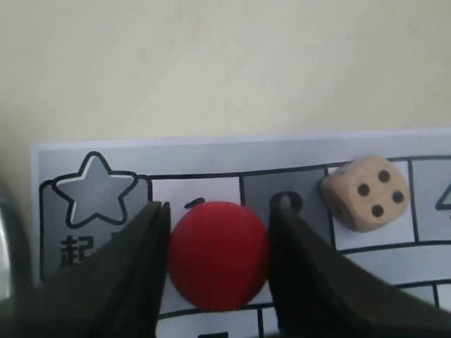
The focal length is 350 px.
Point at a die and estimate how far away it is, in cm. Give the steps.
Pixel: (365, 193)
Edges: (332, 213), (401, 174)
Size in the image = √((401 − 332)² + (213 − 174)²) = 79 px
Real size ≈ 3.7 cm
Distance from the camera = focal length × real size / size in the image = 350 × 3.7 / 79 = 16.4 cm
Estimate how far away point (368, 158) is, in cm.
15.9
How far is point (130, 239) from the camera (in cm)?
8.8
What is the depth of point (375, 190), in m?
0.155
